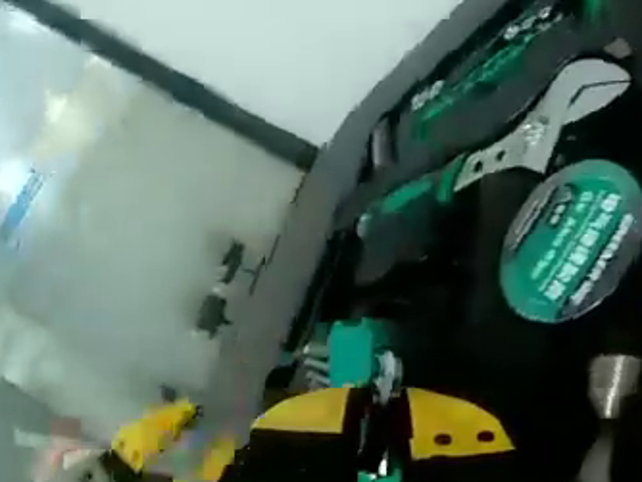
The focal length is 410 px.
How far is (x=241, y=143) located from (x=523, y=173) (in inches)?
32.80

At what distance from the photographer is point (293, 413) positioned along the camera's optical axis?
93 millimetres

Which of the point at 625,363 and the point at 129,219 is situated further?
the point at 129,219

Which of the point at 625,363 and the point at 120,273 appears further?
the point at 120,273

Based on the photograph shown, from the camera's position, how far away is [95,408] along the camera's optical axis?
673 millimetres

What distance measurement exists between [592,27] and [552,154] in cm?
6.7

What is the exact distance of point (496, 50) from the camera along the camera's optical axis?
0.20 meters

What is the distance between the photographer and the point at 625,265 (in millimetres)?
81

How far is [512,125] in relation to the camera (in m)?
0.16

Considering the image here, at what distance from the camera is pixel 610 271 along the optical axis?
0.278ft

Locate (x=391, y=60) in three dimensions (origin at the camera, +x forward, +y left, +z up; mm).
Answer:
(598, -107, 288)

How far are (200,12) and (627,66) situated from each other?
2.353 ft

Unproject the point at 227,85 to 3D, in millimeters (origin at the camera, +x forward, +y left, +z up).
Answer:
(808, 207, 324)

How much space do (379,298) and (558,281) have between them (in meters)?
0.11

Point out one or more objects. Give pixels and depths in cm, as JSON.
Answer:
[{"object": "wrench", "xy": [552, 127], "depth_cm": 13.1}, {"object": "round tape measure", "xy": [571, 242], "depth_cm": 10.1}]

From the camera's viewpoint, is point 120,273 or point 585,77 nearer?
point 585,77

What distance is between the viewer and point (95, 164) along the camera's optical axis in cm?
75.9

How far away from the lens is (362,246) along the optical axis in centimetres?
25.5
